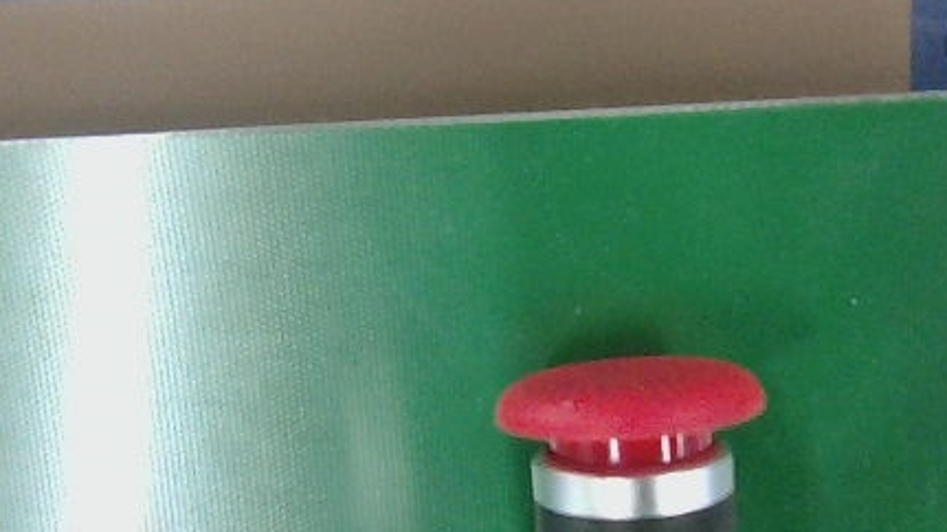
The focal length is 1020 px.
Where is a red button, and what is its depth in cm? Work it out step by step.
Location: (638, 412)
Endpoints: (497, 413), (761, 413)
Apparent size = 761 - 497 = 264 px
Actual size ~ 4.0 cm
Depth = focal length * actual size / apparent size = 1020 * 4.0 / 264 = 15.5 cm
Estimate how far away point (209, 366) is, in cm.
17.2
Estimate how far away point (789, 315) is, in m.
0.17
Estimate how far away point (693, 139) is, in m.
0.17
